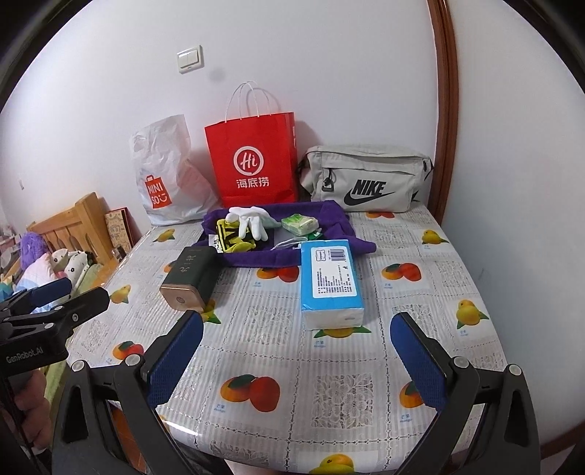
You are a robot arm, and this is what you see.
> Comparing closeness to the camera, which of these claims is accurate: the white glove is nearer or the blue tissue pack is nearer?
the blue tissue pack is nearer
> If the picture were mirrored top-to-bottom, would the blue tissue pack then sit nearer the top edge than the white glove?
yes
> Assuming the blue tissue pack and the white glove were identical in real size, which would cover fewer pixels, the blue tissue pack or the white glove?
the white glove
